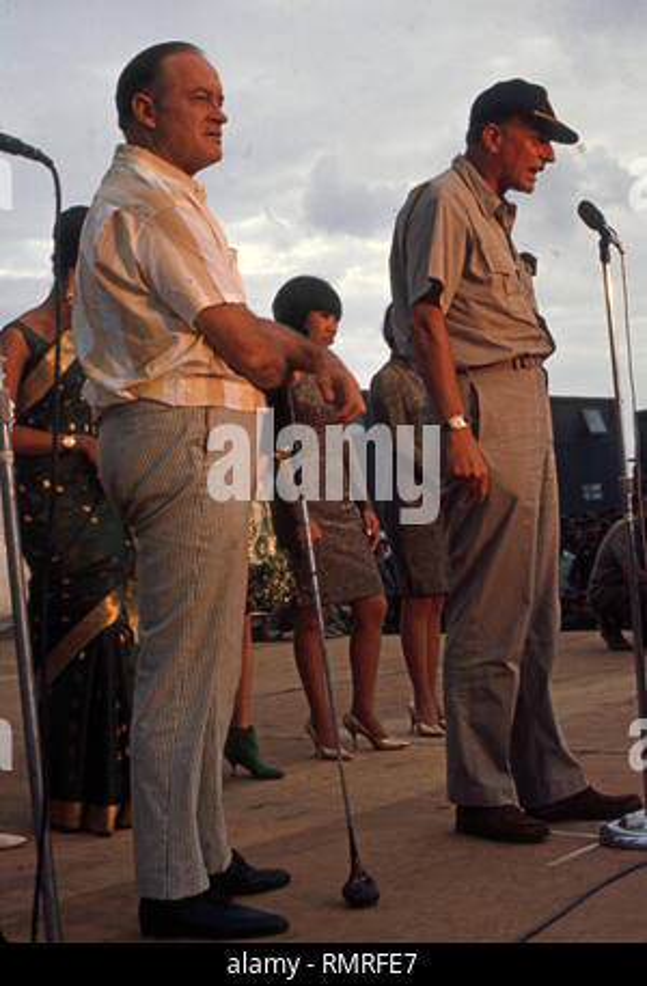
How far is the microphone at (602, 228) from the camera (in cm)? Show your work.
Edges: (577, 206), (622, 252)
Real size parallel to the image plane ~ 16.6 cm
Size in pixels = sqrt((622 - 577)**2 + (252 - 206)**2) = 64 px
Focal length ~ 1340 px
Depth = focal length * real size / size in pixels = 1340 * 16.6 / 64 = 347.6 cm
